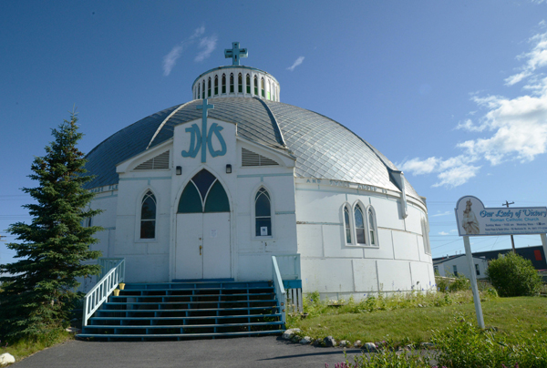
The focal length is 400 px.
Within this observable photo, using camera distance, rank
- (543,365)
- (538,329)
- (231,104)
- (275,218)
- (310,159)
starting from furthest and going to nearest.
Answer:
(231,104) > (310,159) > (275,218) > (538,329) > (543,365)

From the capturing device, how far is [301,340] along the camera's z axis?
8.97 metres

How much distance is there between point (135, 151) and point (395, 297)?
40.8 ft

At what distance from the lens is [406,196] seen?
18.7 metres

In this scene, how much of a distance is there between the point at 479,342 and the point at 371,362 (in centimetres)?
202

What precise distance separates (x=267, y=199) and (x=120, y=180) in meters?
5.50

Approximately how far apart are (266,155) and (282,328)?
644 centimetres

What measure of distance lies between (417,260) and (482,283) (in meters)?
6.16

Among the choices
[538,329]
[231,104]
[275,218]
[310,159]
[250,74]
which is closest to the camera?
[538,329]

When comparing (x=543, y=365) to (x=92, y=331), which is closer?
(x=543, y=365)

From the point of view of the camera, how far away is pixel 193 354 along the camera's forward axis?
27.1 feet

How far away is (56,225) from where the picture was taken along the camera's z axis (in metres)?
11.0

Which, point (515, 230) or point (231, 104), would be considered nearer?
point (515, 230)

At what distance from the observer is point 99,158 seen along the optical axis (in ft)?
63.6

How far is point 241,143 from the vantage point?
48.2ft

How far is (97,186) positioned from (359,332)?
42.8ft

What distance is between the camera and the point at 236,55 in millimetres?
26438

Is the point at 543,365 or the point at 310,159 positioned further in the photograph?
the point at 310,159

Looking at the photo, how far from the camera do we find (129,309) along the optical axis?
38.6 feet

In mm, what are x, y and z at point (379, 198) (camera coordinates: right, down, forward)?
(4539, 604, 17156)

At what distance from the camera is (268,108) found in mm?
20344

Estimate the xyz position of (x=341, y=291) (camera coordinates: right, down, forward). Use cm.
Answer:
(253, 398, 1493)

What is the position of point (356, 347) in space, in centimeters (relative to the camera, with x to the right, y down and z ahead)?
(171, 336, 823)
